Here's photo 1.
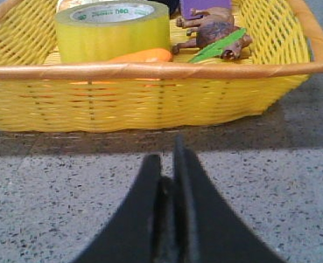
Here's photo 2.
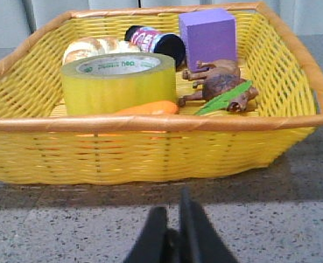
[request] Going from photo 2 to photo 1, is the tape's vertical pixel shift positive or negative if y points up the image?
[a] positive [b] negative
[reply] a
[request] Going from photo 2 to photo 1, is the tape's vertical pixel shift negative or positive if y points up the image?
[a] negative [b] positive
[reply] b
